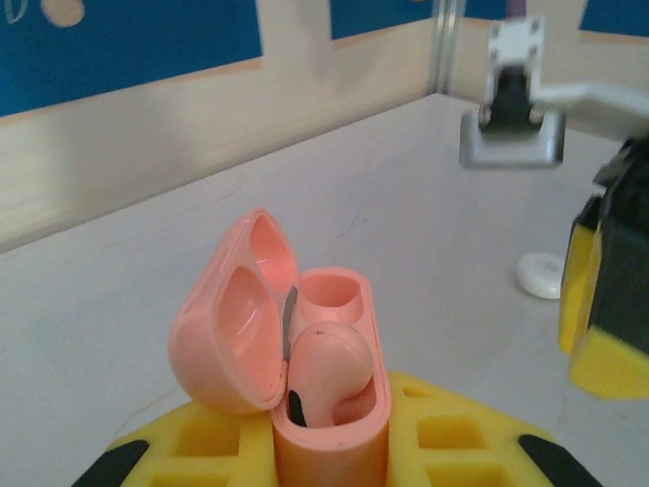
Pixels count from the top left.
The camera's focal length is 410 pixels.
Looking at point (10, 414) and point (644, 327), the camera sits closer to point (644, 327).
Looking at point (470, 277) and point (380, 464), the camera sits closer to point (380, 464).
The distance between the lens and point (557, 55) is 65.4 cm.
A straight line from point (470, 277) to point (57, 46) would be 48.0 cm long.
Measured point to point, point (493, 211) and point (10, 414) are 47.6 cm apart.
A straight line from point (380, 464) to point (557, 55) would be 77.2 cm long.
